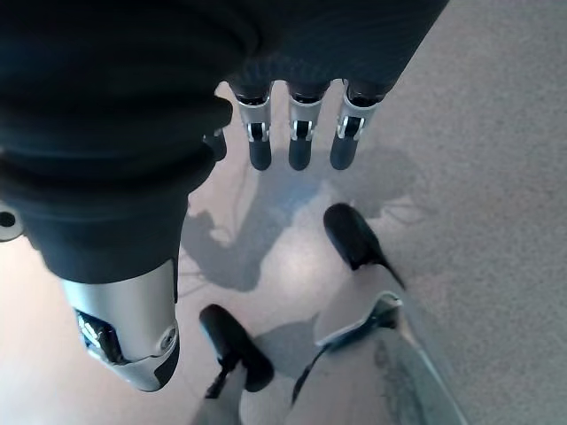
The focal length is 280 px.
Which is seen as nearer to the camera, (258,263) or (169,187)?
(169,187)

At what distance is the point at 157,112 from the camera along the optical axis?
6.1 centimetres

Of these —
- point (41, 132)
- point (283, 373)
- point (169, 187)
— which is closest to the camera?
point (41, 132)

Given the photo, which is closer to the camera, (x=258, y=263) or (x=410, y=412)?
(x=410, y=412)

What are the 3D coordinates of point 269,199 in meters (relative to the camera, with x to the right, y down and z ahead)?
(-0.002, -0.053, 0.567)

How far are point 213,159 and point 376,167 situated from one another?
471 mm

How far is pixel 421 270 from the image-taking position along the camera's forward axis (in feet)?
1.602

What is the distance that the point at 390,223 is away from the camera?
1.646ft

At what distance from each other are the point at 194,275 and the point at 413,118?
0.528 meters

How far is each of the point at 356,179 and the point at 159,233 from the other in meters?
0.464

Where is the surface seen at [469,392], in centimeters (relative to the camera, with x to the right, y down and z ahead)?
(33.1, 27.9, 46.9)

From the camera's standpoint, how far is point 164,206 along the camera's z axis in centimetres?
9.3

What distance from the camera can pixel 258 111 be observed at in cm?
17.2

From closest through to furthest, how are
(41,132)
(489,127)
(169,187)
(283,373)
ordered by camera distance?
(41,132)
(169,187)
(489,127)
(283,373)

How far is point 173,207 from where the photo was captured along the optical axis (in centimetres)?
10.0

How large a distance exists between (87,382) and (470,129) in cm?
101.8

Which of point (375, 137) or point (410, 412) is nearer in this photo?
point (410, 412)

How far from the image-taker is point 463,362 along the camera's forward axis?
471mm

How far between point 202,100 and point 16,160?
0.054 m

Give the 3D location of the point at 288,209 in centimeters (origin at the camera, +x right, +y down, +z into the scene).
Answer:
(3.5, -3.2, 55.6)

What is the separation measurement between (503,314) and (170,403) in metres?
0.692

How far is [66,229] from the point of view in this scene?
0.085 metres

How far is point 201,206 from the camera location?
24.28 inches
